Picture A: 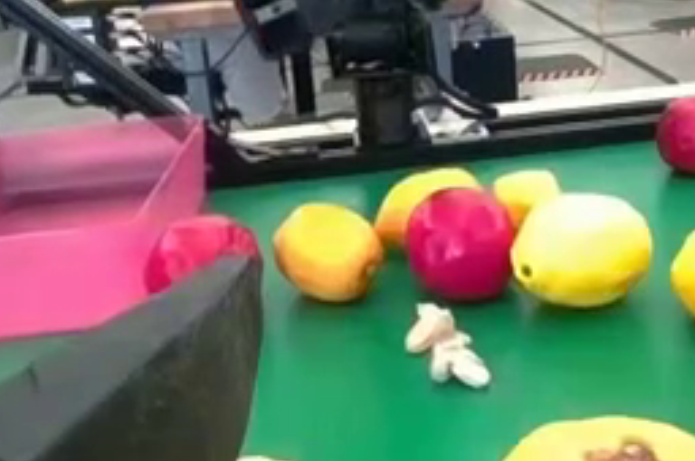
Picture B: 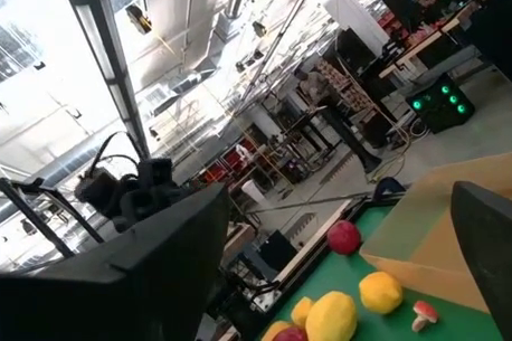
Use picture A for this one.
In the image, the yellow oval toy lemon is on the right.
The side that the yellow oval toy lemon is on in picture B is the right.
